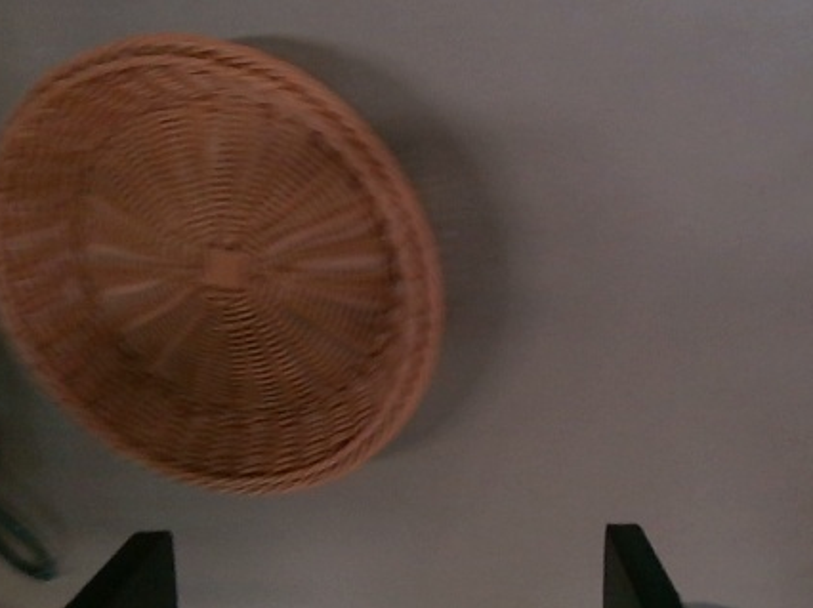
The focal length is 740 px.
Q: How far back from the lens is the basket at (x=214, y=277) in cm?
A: 49.0 cm.
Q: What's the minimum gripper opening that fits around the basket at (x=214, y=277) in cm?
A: 28.8 cm.
